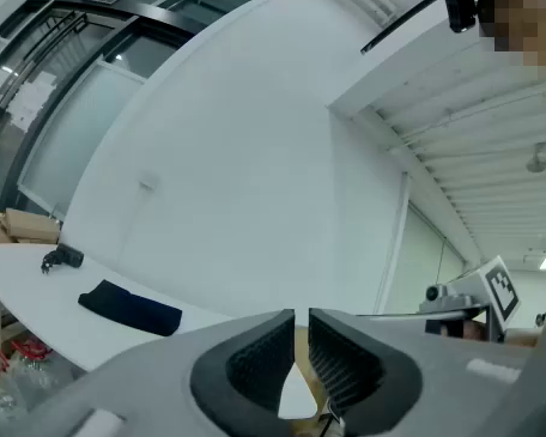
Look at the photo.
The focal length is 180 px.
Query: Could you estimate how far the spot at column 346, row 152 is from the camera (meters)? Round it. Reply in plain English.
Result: From the viewpoint of this photo, the spot at column 346, row 152 is 1.40 m away.
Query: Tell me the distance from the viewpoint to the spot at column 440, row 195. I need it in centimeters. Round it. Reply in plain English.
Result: In this image, the depth of the spot at column 440, row 195 is roughly 185 cm.
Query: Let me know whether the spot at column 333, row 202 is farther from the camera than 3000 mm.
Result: Nope.
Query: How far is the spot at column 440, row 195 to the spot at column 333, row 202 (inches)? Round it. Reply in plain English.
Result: In the real scene, the spot at column 440, row 195 and the spot at column 333, row 202 are separated by 75 in, point to point.
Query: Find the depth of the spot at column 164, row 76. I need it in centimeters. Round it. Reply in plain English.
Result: The z-distance from the camera to the spot at column 164, row 76 is 94 cm.
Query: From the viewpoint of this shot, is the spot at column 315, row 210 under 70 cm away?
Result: Nope.
